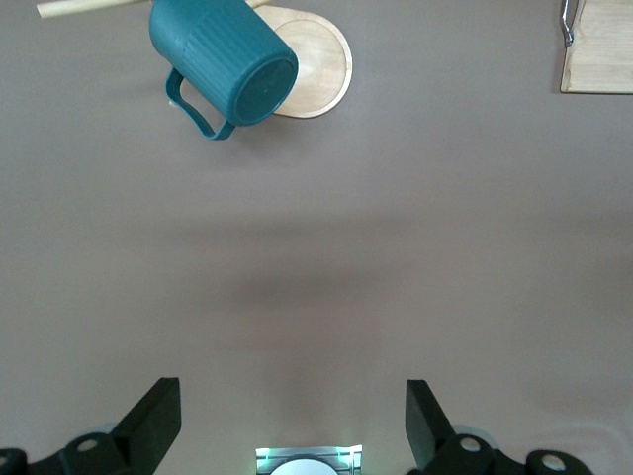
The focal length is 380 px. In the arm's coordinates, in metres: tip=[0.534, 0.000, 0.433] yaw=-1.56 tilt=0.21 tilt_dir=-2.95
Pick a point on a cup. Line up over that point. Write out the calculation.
Cup: pixel (223, 58)
Spot straight below the gripper: (300, 200)
Error right in the image ≈ -0.052 m
Error up in the image ≈ 0.158 m
Image right, in the arm's axes = (cos(yaw), sin(yaw)) = (cos(-1.56), sin(-1.56)) = (0.011, -1.000)
Image up, in the arm's axes = (-sin(yaw), cos(yaw)) = (1.000, 0.011)
Move = error right × image right + error up × image up = -0.052 × (0.011, -1.000) + 0.158 × (1.000, 0.011) = (0.157, 0.054) m
Target = tip + move = (0.534, 0.000) + (0.157, 0.054) = (0.691, 0.054) m
Distance to move = √(0.157² + 0.054²) = 0.166 m
Lined up already (within 0.02 m)? 0.166 ≥ 0.02, so no
